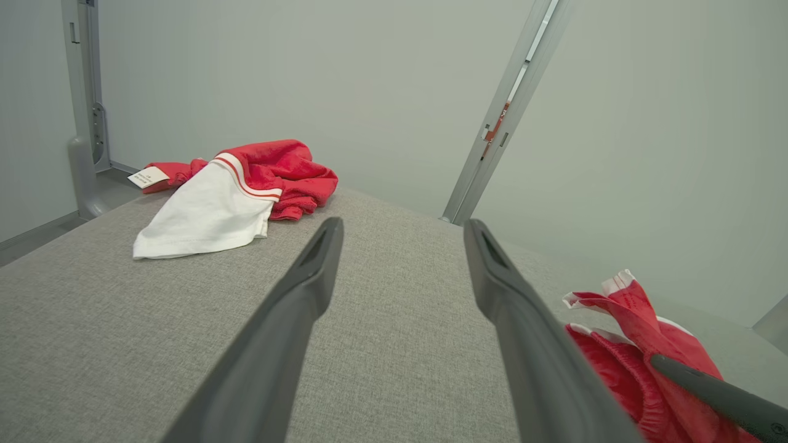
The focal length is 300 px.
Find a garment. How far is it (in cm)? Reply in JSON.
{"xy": [261, 182], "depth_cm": 34.1}
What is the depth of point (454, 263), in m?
0.377
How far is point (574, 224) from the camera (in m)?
0.782
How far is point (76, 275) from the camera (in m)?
0.222
